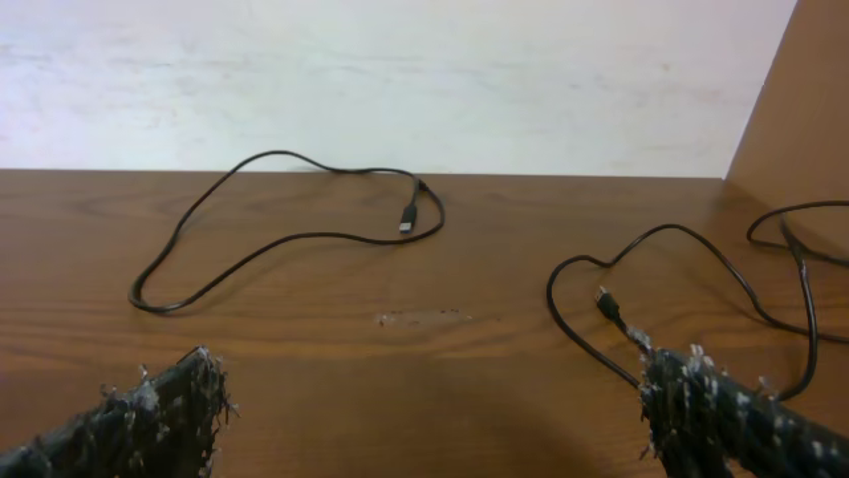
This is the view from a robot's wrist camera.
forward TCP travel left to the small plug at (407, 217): 15.4 inches
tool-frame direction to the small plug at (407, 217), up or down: down
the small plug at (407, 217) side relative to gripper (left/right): left
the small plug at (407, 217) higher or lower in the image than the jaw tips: higher
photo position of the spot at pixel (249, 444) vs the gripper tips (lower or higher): lower
